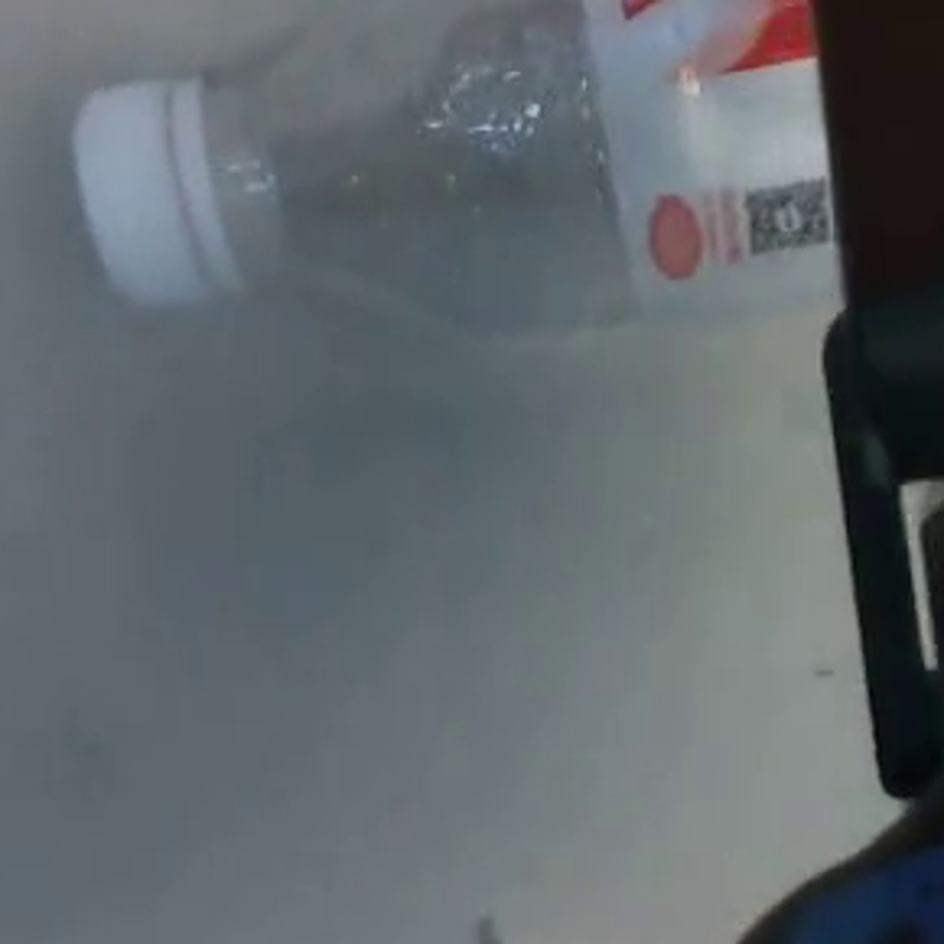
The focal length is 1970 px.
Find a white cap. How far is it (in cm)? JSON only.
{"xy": [148, 180], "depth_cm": 27.2}
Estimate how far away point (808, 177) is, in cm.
26.6
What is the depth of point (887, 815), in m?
0.459
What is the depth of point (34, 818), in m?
0.408
